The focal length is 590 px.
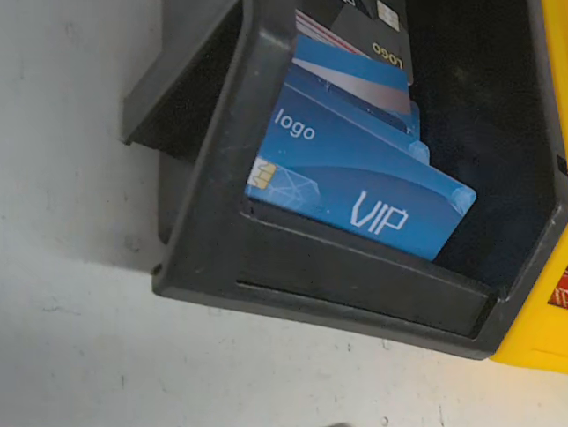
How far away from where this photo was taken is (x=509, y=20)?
0.253 meters

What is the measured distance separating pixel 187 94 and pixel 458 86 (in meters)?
0.125

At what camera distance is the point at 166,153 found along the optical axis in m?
0.217

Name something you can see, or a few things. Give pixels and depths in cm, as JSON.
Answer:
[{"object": "black bin", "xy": [342, 283], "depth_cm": 19.4}]

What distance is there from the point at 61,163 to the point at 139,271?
0.031m

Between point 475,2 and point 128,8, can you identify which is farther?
point 475,2

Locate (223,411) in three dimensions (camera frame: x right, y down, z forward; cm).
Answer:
(-1.9, 5.7, 19.6)

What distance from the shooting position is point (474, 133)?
252 millimetres

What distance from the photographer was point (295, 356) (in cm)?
21.7

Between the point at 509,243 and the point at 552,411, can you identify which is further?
the point at 552,411

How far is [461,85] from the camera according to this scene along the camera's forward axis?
0.266 m

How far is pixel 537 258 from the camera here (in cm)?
21.4

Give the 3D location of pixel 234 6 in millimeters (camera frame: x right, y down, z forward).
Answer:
(-8, -43, 167)

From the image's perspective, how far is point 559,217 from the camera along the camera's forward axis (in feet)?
0.691

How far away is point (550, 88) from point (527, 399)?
142 mm

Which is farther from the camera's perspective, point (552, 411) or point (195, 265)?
point (552, 411)

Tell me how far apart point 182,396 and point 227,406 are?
0.044 ft

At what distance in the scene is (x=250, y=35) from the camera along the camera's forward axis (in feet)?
0.517
